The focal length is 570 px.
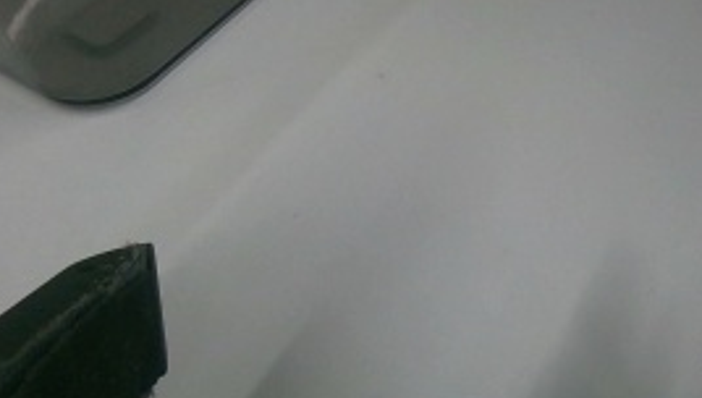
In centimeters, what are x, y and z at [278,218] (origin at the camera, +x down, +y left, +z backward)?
(0.5, 1.7, -14.2)

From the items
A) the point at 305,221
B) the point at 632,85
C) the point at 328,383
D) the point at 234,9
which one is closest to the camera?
the point at 328,383

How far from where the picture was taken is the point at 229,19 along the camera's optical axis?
183 mm

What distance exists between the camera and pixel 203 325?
0.13 m

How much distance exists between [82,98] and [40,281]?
5.5 cm

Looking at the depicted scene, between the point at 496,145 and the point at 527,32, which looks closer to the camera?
the point at 496,145

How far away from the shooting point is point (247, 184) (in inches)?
5.82

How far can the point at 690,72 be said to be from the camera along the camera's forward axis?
0.537 feet

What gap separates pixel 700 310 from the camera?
0.12 m

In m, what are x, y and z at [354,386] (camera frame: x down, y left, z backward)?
(0.040, -0.001, -0.118)

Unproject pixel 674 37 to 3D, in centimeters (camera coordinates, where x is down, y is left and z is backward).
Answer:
(-5.0, -10.0, -17.2)

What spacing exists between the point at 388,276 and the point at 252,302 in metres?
0.03

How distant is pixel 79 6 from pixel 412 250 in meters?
0.13

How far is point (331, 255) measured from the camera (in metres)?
0.14

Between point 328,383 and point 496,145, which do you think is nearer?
point 328,383

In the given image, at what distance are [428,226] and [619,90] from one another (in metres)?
0.07

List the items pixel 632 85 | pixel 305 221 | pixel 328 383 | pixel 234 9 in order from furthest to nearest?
pixel 234 9 → pixel 632 85 → pixel 305 221 → pixel 328 383

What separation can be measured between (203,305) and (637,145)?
11.9cm

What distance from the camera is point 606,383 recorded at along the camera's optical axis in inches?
4.55

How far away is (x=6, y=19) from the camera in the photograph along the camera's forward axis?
186 mm

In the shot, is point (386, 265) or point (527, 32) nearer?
point (386, 265)

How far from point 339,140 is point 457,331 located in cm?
6.1

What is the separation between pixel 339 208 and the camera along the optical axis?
0.469 ft
